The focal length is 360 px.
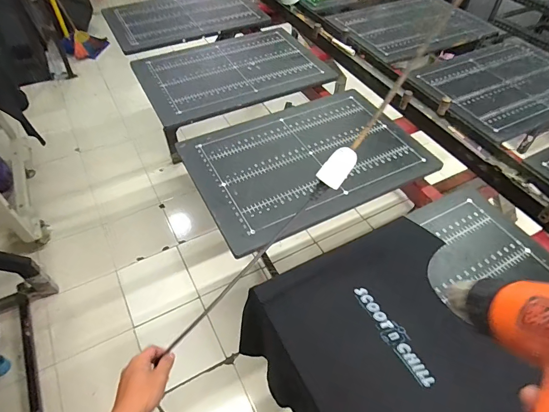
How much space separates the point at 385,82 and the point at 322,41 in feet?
1.045

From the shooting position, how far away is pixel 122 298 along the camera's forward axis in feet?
5.485

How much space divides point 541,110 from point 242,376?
1453mm

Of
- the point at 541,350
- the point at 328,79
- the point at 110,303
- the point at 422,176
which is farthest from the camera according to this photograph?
the point at 110,303

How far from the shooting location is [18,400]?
4.799ft

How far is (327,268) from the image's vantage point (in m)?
0.760

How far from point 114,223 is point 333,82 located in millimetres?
1492

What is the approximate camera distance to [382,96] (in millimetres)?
1181

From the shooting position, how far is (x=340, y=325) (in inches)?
29.77

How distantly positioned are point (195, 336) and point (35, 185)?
4.849ft

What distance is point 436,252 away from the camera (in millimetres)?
776

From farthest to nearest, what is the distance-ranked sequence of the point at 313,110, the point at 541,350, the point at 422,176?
the point at 313,110 > the point at 422,176 > the point at 541,350

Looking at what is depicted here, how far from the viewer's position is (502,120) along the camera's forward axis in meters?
1.109

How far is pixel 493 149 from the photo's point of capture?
3.294 ft

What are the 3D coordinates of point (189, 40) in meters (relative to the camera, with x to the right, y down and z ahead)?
(-0.340, -0.663, 1.434)

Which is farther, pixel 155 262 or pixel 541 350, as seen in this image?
pixel 155 262

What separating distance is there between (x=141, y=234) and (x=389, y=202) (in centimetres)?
144.5

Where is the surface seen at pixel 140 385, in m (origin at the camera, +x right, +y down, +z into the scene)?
(-0.194, 0.260, 0.520)

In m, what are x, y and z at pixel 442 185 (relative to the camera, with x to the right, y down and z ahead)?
(0.508, -0.061, 1.084)

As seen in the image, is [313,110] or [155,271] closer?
[313,110]

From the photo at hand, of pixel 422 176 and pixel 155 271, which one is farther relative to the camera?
pixel 155 271

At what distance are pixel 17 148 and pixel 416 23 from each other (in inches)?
90.72

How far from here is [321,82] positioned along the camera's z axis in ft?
4.078
